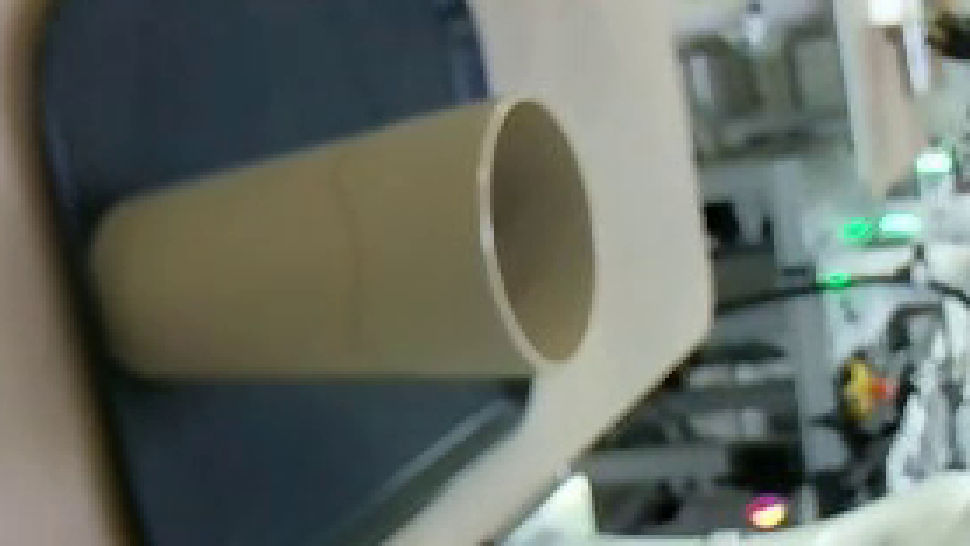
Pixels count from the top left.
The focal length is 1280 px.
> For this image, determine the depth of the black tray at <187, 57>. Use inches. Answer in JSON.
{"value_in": 18.8}
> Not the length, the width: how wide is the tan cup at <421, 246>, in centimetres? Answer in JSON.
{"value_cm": 7.1}
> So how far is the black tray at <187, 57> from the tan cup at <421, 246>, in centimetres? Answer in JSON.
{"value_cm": 18.4}
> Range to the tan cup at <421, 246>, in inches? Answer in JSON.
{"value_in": 13.8}
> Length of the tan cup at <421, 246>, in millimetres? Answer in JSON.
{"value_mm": 166}
